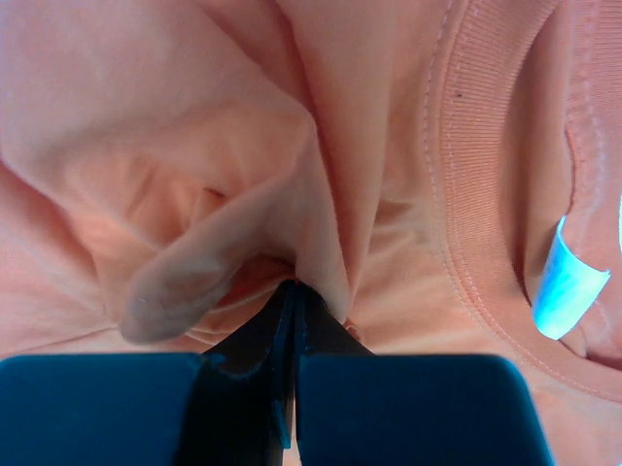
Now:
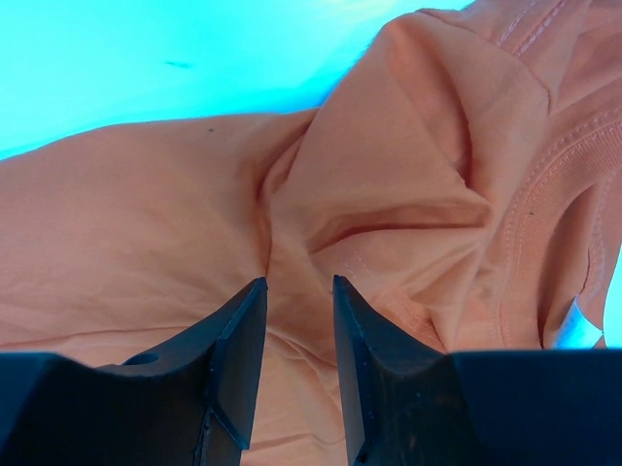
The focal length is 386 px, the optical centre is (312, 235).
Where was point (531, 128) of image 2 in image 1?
out of view
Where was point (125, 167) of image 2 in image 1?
out of view
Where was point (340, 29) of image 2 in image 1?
out of view
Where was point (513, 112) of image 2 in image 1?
out of view
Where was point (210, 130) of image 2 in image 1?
out of view
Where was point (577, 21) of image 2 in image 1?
out of view
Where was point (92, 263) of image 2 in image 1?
out of view
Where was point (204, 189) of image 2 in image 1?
out of view
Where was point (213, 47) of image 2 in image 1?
out of view
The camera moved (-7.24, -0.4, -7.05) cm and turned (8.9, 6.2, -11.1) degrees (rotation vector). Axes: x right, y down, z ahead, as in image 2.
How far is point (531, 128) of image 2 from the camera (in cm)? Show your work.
In image 1: out of view, so can't triangulate
Estimated depth ≈ 14.2 cm
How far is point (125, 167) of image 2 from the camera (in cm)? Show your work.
In image 1: out of view, so can't triangulate
Estimated depth ≈ 19.2 cm
